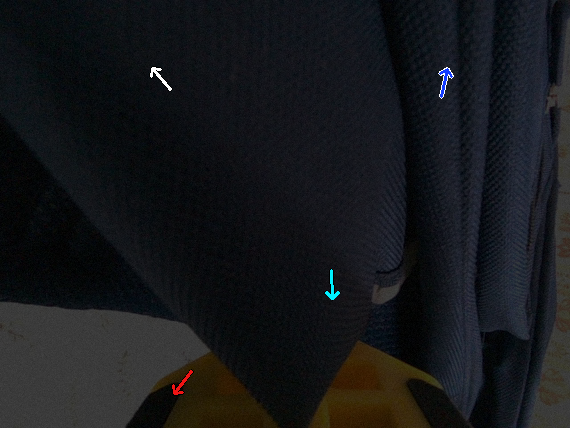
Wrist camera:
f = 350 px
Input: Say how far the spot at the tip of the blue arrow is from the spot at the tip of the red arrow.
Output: Just about 3.2 inches.
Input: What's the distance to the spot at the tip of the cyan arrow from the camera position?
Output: Depth: 2.5 inches.
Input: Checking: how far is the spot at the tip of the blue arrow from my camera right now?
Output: The spot at the tip of the blue arrow sits about 2.8 inches away.
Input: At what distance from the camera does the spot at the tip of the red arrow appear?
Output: Maybe 2.4 inches.
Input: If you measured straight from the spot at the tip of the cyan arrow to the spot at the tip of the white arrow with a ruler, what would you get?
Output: About 1.9 inches, straight-line.
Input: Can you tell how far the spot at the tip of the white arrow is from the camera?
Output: That's 1.8 inches.
